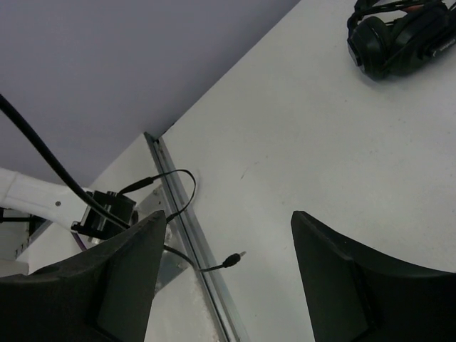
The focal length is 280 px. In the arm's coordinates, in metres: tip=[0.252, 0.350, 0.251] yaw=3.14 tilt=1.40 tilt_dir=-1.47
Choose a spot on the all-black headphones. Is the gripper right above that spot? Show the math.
All-black headphones: pixel (396, 46)
Where the gripper would land: (345, 282)
Offset right in the image ≈ 0.137 m
Offset up in the image ≈ 0.265 m
Image right, in the arm's axes = (cos(yaw), sin(yaw)) = (cos(3.14), sin(3.14)) = (-1.000, 0.002)
Image up, in the arm's axes = (-sin(yaw), cos(yaw)) = (-0.002, -1.000)
Move = offset right × image right + offset up × image up = 0.137 × (-1.000, 0.002) + 0.265 × (-0.002, -1.000) = (-0.138, -0.265) m
Goal = tip + move = (0.252, 0.350) + (-0.138, -0.265) = (0.114, 0.085) m
Length of the move = √((-0.138)² + (-0.265)²) = 0.299 m
Lined up (within 0.02 m)? 0.299 ≥ 0.02, so no
